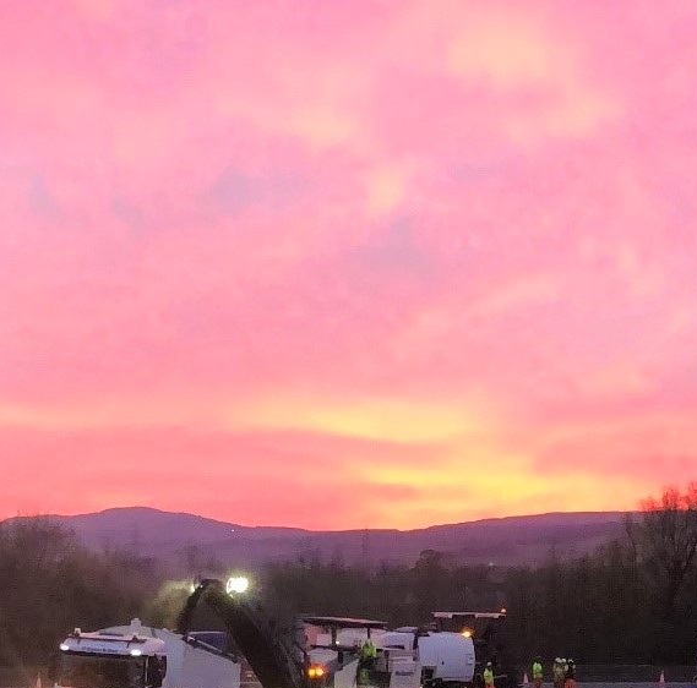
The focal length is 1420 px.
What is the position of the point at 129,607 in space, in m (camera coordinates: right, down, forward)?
(-11.69, 14.09, 75.16)

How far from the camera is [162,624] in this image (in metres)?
31.7

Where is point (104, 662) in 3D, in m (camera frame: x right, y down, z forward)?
(-5.04, 6.60, 29.10)

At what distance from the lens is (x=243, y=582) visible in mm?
32570

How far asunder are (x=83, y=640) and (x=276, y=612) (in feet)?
22.1

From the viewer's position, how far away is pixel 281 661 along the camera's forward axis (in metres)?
35.0

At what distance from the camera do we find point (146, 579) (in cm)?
7634

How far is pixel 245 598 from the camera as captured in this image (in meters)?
32.9

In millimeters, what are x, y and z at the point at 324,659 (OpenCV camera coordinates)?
(-637, 8180, 36579)

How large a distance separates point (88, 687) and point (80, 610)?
5126cm

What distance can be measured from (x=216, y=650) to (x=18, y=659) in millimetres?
42142

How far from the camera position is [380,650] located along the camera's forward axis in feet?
131

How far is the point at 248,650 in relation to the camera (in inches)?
1355

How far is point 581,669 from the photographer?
79127 millimetres

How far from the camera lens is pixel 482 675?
56.3 metres
